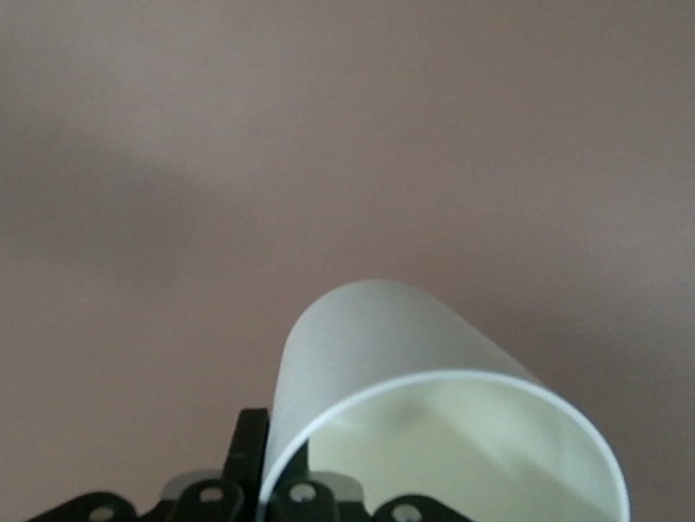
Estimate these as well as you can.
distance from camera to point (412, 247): 39.3 centimeters.
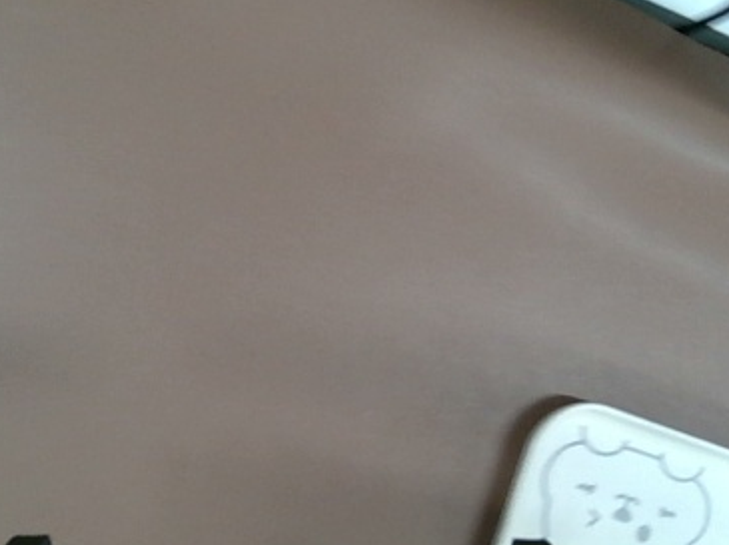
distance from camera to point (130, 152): 35.6 centimeters.
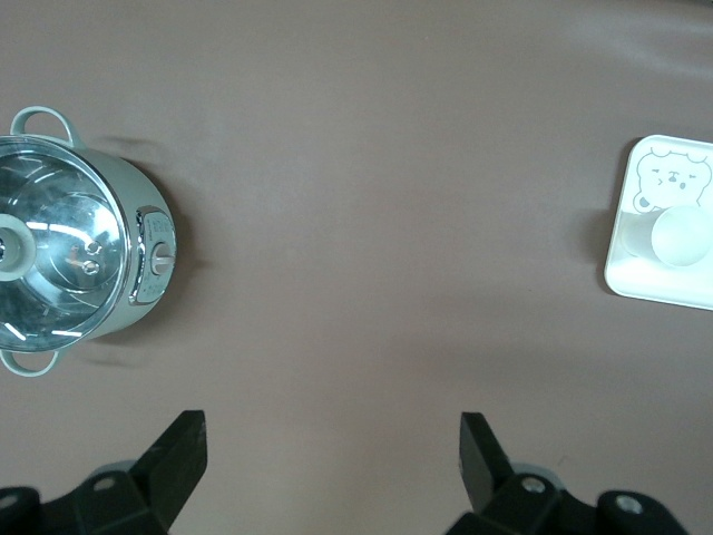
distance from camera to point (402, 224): 60.2 centimeters.
